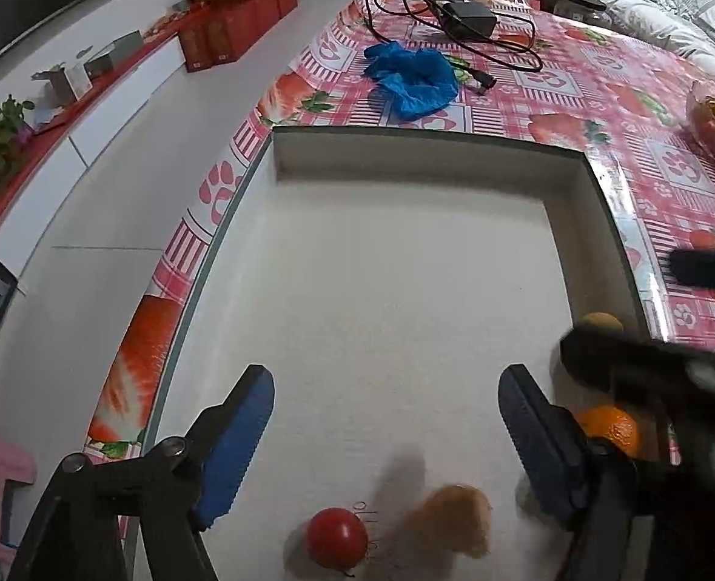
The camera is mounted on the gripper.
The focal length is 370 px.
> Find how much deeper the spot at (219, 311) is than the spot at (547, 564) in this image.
0.073 m
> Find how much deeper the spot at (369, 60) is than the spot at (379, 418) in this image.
0.198 m
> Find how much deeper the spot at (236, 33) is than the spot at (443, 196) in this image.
1.422 m
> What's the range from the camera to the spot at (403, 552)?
0.122 m
